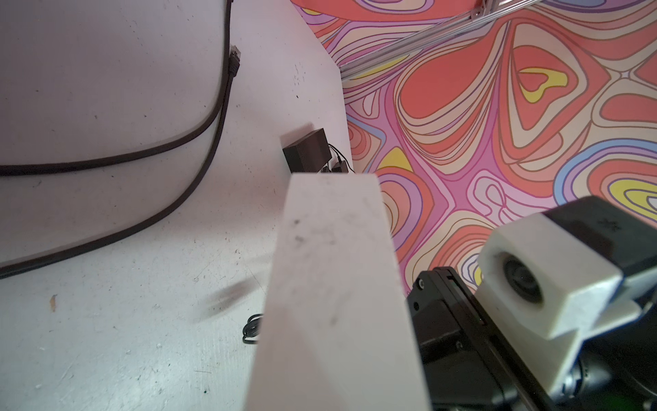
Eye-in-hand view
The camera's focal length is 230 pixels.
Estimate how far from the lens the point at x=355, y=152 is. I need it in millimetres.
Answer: Estimated at 823 mm.
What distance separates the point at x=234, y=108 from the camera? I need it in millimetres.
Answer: Estimated at 313 mm.
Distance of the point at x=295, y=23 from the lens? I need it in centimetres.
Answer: 51.8 cm.
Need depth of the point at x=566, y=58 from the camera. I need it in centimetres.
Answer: The depth is 58.8 cm.
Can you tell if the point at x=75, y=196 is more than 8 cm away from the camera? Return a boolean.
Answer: true
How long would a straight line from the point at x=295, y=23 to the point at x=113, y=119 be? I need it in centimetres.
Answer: approx 46.4 cm
